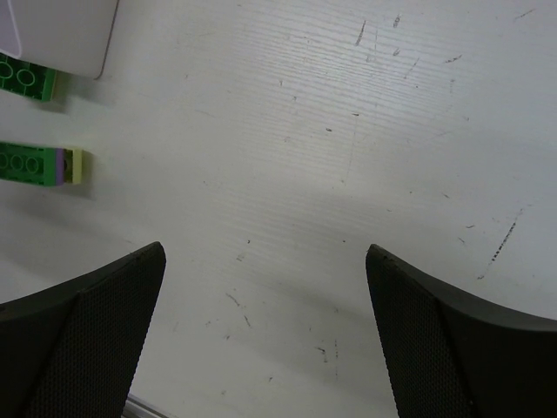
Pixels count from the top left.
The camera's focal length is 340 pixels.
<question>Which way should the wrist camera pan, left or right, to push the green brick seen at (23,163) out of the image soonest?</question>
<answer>right</answer>
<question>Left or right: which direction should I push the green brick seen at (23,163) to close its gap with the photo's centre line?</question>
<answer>right</answer>
